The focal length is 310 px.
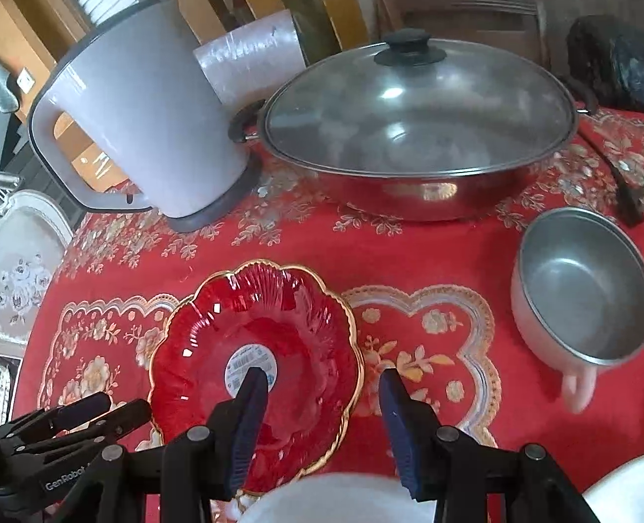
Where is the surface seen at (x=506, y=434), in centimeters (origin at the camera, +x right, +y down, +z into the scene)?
(10.7, 9.6, 13.0)

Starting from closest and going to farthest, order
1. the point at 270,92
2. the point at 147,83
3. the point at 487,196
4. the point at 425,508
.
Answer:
the point at 425,508
the point at 487,196
the point at 147,83
the point at 270,92

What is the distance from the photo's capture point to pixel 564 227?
150 millimetres

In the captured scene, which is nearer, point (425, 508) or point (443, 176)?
point (425, 508)

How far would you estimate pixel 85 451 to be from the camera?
0.096 metres

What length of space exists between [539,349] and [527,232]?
0.066m

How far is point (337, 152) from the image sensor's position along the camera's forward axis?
0.287m

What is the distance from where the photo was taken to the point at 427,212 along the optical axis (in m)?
0.202

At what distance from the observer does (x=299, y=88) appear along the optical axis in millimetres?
278

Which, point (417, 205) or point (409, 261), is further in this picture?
point (409, 261)

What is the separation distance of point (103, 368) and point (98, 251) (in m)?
0.240

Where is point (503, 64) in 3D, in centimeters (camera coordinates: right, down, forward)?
(17.6, -20.2, 21.6)

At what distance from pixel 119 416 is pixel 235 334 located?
0.356ft

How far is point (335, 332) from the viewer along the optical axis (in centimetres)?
17.9

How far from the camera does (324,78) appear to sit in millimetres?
282

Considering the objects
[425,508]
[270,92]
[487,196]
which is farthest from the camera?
[270,92]

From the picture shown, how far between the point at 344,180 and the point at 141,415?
0.204 m

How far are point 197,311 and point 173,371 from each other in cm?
5.2

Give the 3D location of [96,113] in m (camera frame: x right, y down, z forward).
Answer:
(-0.200, -0.141, 0.195)

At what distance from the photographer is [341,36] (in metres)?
0.617

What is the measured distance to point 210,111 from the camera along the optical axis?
265 mm

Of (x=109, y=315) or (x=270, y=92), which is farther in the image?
(x=270, y=92)

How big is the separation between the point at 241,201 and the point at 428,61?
0.233 metres
